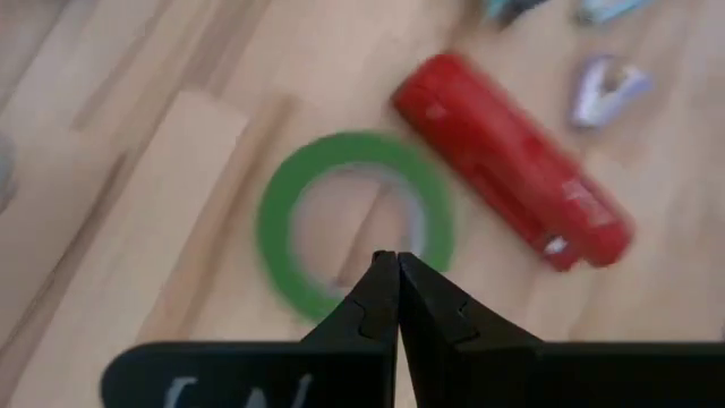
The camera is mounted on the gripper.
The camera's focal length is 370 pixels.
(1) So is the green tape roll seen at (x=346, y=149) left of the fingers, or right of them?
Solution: Looks like left.
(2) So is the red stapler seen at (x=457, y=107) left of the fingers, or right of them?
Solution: Looks like right.
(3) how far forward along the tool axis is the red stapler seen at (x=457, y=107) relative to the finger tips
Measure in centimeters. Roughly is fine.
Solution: Estimated 12cm.
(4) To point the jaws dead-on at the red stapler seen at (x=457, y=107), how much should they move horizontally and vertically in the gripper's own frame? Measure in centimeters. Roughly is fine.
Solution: It's 4cm right and 4cm up.
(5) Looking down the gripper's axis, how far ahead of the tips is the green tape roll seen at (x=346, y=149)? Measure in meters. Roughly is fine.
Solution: That'd be 0.12m.
